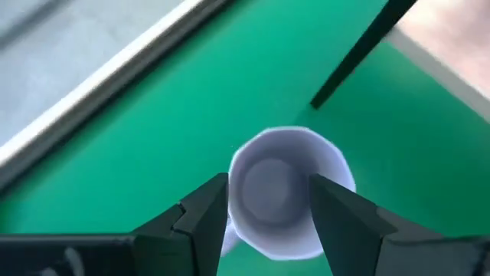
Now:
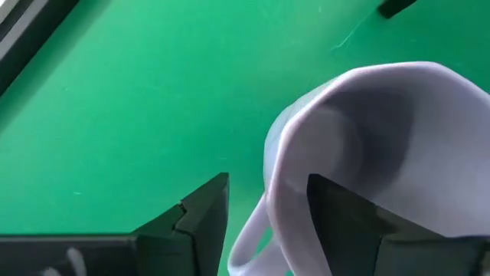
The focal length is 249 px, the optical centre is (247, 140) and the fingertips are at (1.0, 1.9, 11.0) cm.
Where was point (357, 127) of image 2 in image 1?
[299, 175]
